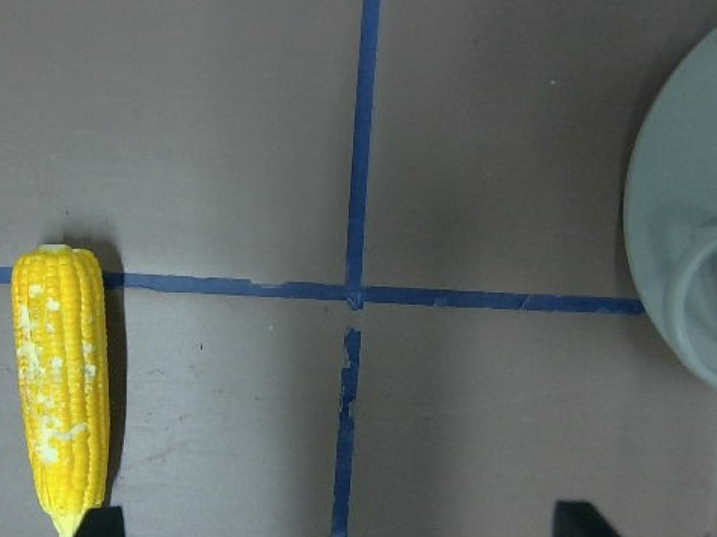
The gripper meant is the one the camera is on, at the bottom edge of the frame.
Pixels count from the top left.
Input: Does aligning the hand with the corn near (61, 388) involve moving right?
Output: no
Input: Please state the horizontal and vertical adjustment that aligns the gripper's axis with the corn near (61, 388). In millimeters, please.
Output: left: 133 millimeters / down: 33 millimeters
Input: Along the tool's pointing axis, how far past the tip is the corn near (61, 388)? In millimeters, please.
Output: roughly 220 millimeters
